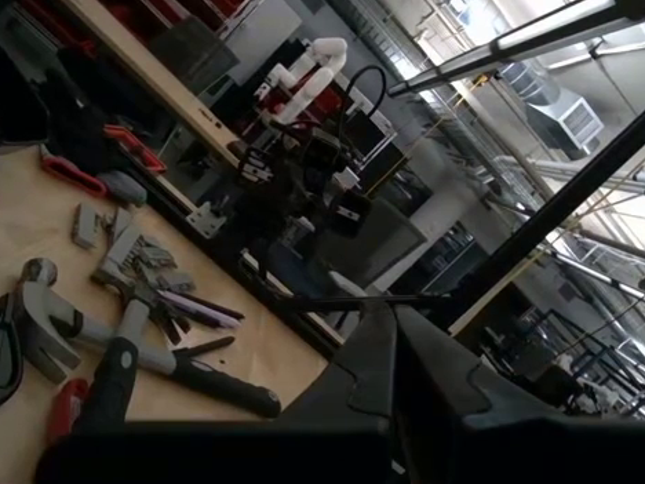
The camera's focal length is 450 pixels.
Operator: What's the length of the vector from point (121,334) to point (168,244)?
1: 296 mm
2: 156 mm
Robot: 1
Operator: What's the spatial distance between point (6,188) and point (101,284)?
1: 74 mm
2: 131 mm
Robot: 2
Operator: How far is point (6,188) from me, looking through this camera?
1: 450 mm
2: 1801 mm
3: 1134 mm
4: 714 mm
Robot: 1
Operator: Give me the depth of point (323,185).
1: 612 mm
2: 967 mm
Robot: 1
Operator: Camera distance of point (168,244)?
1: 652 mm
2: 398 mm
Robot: 1
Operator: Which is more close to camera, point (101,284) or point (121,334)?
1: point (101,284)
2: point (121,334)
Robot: 2
